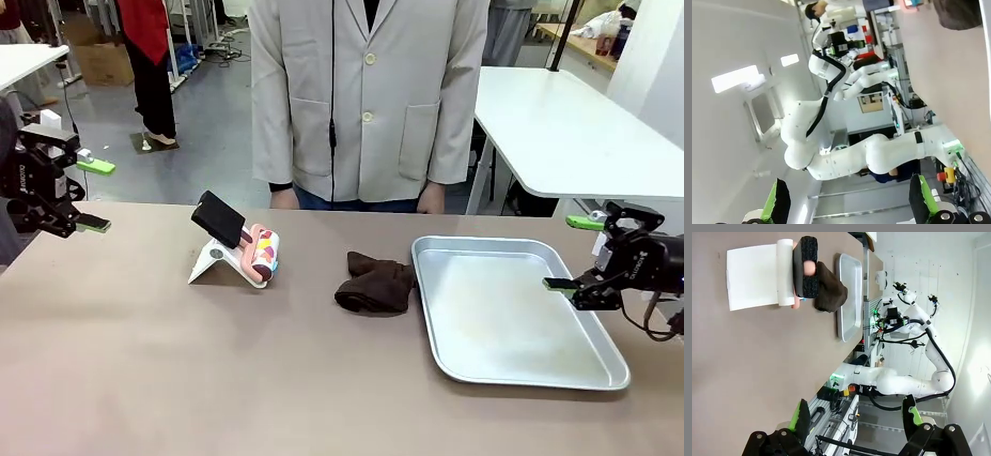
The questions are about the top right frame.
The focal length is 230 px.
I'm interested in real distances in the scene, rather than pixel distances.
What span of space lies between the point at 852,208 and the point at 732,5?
3.753 metres

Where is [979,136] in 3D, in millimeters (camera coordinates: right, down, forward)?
(256, 45, 368)

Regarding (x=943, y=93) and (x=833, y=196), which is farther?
(x=833, y=196)

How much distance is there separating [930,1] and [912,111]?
82.25 inches

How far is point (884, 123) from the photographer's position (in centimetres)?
557.9

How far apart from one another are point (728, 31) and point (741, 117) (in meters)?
1.134

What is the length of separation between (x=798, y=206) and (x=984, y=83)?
3549 millimetres

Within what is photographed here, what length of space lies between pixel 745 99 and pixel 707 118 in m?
0.789

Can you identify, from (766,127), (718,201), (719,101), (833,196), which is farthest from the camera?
(833,196)

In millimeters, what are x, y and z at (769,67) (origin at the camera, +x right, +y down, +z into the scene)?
(-1179, -741, 3579)

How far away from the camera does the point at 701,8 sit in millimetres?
2048

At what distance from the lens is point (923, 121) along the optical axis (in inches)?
98.74

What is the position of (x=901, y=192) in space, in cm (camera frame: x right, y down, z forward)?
(107.0, 144.6, 383.8)

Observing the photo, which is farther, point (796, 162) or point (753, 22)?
point (753, 22)

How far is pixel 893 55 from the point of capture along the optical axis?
7.955 feet

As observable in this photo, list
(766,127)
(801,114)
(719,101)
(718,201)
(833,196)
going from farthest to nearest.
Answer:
(833,196) > (766,127) > (719,101) > (718,201) > (801,114)

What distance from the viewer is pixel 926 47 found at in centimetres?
60.4

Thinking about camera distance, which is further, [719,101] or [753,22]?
[753,22]

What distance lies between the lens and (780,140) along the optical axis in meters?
3.380

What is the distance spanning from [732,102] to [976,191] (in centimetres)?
252.2

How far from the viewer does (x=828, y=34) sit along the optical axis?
80.3cm

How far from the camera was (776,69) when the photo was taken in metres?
3.826

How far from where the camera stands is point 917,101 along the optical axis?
91.48 inches
